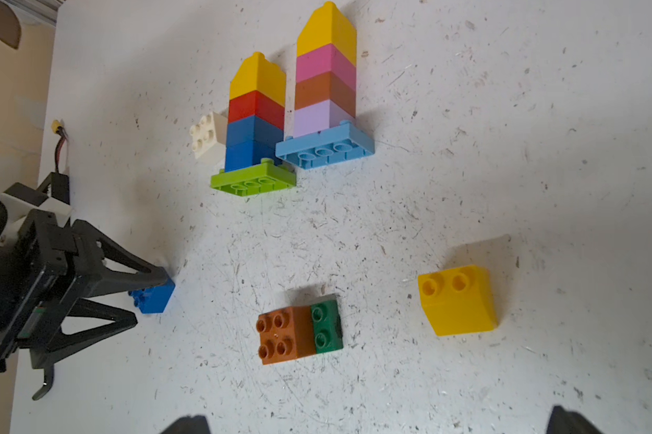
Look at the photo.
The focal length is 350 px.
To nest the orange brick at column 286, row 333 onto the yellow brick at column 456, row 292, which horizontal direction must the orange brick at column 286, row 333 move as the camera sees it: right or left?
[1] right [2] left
1
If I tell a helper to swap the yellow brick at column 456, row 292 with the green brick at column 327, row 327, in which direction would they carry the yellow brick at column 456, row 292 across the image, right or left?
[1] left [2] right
1
